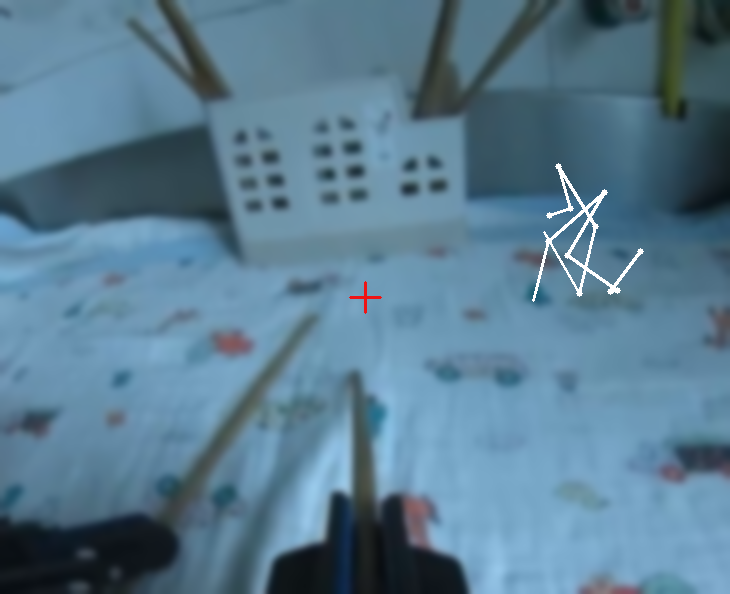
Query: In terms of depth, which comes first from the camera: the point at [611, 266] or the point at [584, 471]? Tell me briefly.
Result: The point at [584, 471], I think.
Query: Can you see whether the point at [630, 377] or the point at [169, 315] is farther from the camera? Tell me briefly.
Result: The point at [169, 315] is more distant.
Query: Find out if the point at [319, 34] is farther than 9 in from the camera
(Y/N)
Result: Y.
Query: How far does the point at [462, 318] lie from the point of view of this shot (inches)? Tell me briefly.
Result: Roughly 12.8 in from the viewpoint.
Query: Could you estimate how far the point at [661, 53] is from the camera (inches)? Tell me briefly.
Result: The camera is 16.5 in from the point at [661, 53].
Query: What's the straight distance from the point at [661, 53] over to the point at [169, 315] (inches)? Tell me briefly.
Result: 19.8 in or so.
